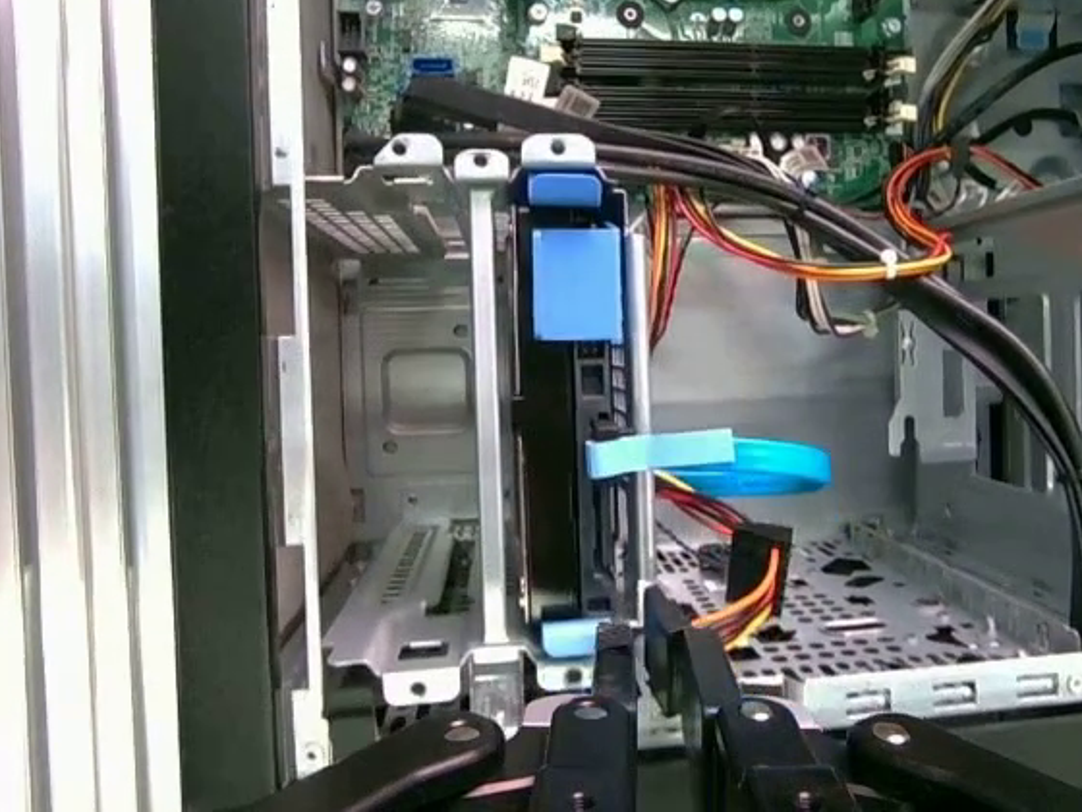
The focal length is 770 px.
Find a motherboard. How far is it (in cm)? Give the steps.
Location: (719, 10)
Opposite edges: (337, 42), (907, 42)
Apparent size = 907 - 337 = 570 px
True size ≈ 24.6 cm
Depth = focal length * true size / apparent size = 770 * 24.6 / 570 = 33.2 cm
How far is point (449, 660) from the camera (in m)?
0.182
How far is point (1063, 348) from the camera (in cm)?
25.2
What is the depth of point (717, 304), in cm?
34.9
